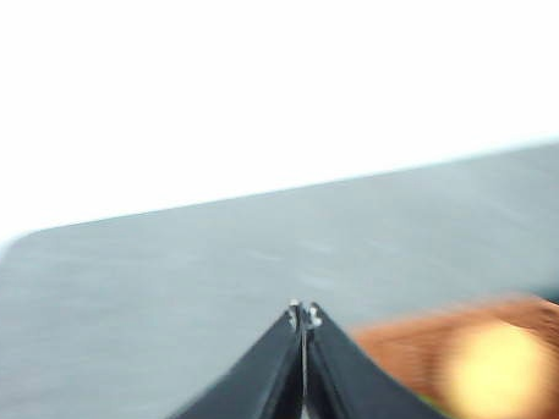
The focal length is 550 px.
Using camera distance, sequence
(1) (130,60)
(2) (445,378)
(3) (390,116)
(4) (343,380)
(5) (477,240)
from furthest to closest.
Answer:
(3) (390,116)
(1) (130,60)
(5) (477,240)
(2) (445,378)
(4) (343,380)

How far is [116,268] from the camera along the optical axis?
0.680 m

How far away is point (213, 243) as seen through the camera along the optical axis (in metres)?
0.695

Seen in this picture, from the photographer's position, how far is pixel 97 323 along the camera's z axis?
1.918 feet

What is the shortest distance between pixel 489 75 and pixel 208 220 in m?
0.471

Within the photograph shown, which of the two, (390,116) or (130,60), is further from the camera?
(390,116)

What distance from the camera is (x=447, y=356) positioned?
1.347 feet

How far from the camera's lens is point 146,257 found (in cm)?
69.3

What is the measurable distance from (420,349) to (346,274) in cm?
16.4

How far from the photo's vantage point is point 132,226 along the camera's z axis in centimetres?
77.3

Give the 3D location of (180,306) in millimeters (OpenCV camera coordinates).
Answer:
(-104, 102, 589)

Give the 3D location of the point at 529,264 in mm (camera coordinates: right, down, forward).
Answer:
(258, 57, 567)

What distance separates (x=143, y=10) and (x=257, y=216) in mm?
293

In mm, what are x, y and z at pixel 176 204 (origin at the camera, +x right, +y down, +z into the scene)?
(-147, -7, 804)

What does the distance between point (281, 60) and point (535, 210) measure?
376 millimetres

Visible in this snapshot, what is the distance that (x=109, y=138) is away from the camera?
2.455ft

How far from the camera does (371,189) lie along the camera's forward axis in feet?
2.478

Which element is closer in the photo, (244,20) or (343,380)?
(343,380)

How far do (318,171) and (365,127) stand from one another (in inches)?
3.75

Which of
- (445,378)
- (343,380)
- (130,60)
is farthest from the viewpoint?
(130,60)

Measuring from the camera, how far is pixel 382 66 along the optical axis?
0.783 m

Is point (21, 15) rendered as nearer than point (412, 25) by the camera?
Yes
